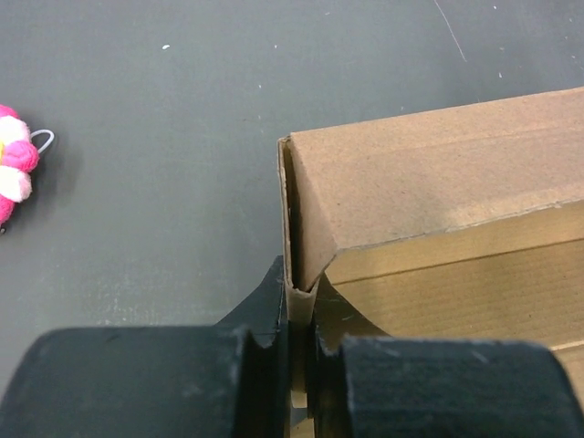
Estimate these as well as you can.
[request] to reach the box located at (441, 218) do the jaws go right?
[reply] yes
